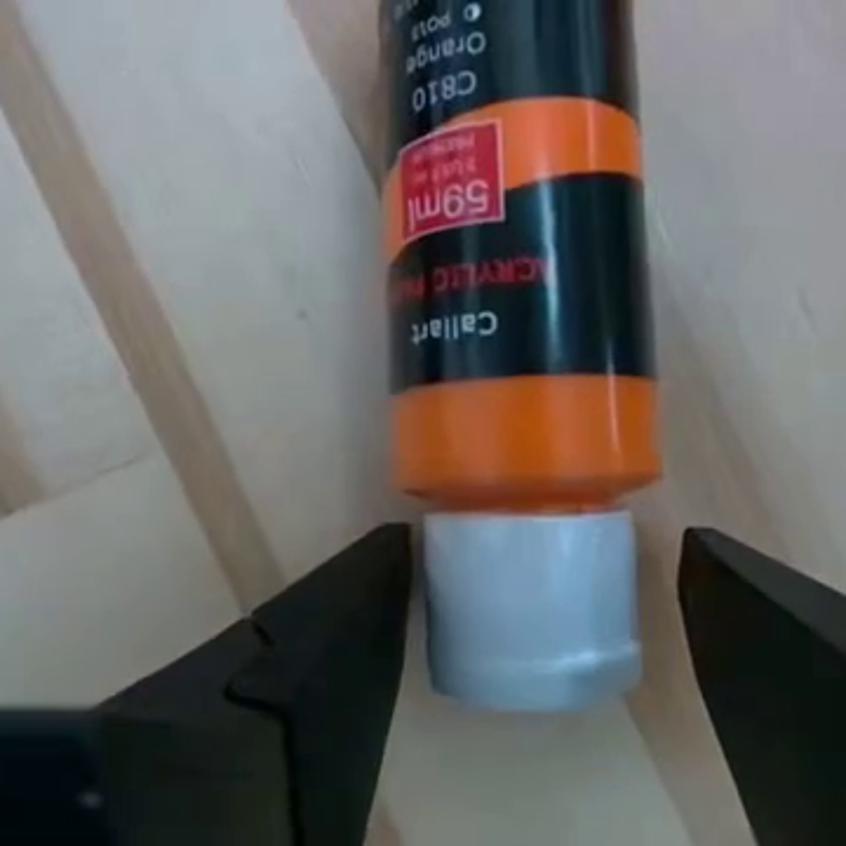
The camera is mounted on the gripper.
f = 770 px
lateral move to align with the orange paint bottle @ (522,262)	left: 0.5 cm
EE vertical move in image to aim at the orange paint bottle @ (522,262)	up
